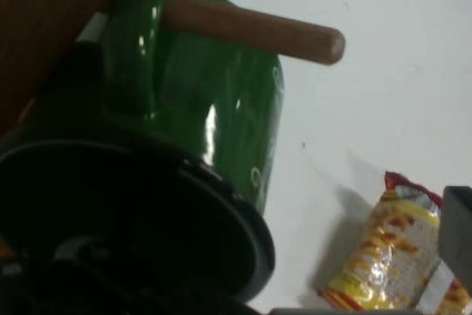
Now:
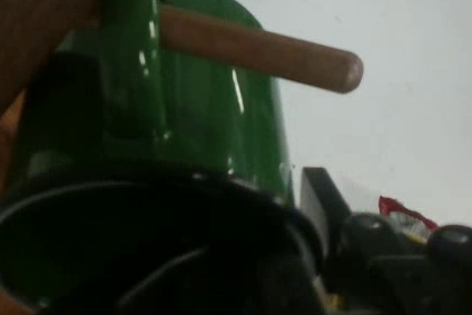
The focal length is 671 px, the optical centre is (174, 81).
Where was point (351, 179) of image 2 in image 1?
[359, 156]
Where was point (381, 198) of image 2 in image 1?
[387, 173]
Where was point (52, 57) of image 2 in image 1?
[78, 41]
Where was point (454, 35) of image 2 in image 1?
[461, 17]
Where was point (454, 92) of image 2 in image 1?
[460, 73]
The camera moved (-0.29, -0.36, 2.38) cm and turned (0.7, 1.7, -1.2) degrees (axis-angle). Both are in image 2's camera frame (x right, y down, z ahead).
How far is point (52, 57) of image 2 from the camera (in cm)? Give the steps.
Same point in image 1: (78, 41)
Lens distortion: small
Without the rotation = (78, 41) rotated by (-0.7, -1.7, 1.2) degrees = (58, 47)
Parallax in y = 47 − 57 = -10 px
Pixels from centre = 47 − 81 = -34 px
Depth = (focal length × move down − pixels from centre × move ahead) ÷ parallax = (671 × (-0.36) − (-34) × 2.38) ÷ (-10) = (-241.56 − (-80.92)) ÷ (-10) = -160.64 ÷ (-10) = 16.1 cm
